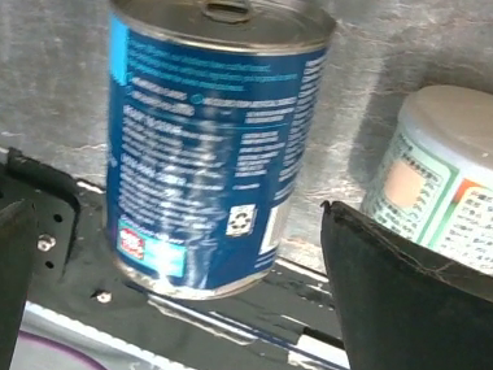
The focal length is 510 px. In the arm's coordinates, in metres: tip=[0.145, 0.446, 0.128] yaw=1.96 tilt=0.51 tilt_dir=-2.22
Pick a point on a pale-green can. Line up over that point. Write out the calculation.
Pale-green can: pixel (463, 181)
Going straight down, the gripper lands at: (203, 171)
Gap right in the image ≈ 0.089 m
Gap up in the image ≈ -0.002 m
Image right, in the arm's axes = (cos(yaw), sin(yaw)) = (cos(1.96), sin(1.96)) = (-0.379, 0.925)
Image up, in the arm's axes = (-sin(yaw), cos(yaw)) = (-0.925, -0.379)
Move = gap right · image right + gap up · image up = 0.089 · (-0.379, 0.925) + (-0.002) · (-0.925, -0.379) = (-0.032, 0.083) m
New position = tip + move = (0.145, 0.446) + (-0.032, 0.083) = (0.113, 0.529) m
Length of the move = √((-0.032)² + 0.083²) = 0.089 m
Already lined up (within 0.02 m)? 0.089 ≥ 0.02, so no
